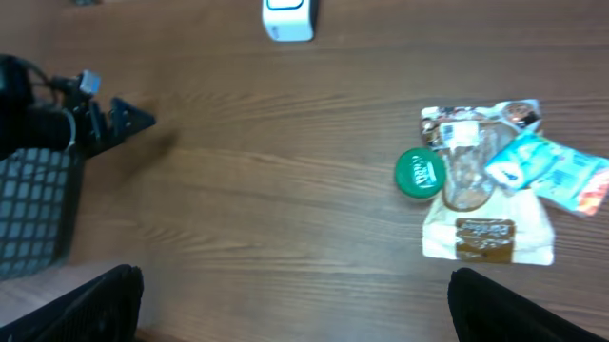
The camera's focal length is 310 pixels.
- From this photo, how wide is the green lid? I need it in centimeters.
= 6.1
